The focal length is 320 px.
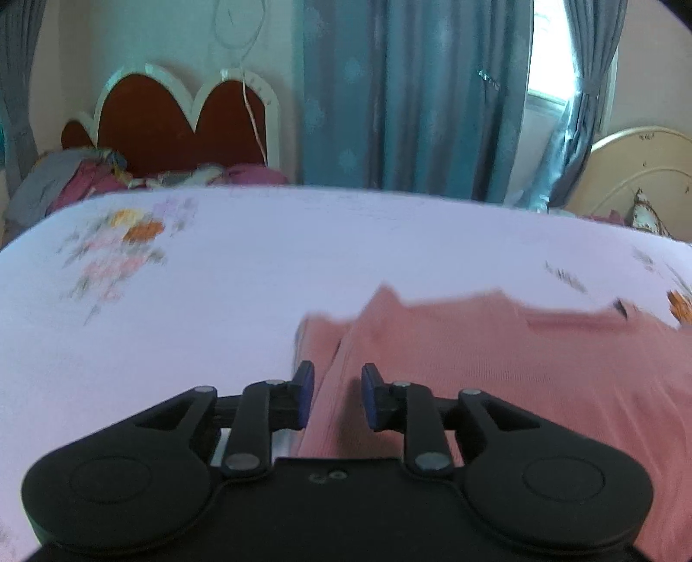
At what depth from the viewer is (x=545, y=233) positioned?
382 mm

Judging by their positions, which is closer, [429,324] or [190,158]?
[429,324]

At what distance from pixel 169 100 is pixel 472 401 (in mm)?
1526

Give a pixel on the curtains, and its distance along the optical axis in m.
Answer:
(411, 95), 1.001 m

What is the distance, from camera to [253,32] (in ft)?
3.09

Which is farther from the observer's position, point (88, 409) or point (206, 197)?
point (206, 197)

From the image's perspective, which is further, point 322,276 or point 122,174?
point 122,174

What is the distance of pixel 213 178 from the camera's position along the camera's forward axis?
1136 millimetres

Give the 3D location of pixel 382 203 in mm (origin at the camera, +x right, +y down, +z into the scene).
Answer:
(57, -119, 425)

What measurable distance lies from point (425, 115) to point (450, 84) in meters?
0.16

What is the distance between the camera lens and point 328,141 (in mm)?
1122

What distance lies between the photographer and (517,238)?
14.44 inches

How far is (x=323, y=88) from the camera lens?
100.5 centimetres

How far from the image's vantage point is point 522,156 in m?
1.11

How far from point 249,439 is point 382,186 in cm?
124.9

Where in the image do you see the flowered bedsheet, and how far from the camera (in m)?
(260, 268), 0.298 m

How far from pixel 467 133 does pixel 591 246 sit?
86.4 centimetres

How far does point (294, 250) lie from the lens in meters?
0.32

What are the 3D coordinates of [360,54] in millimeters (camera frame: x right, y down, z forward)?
(72, -839, 913)
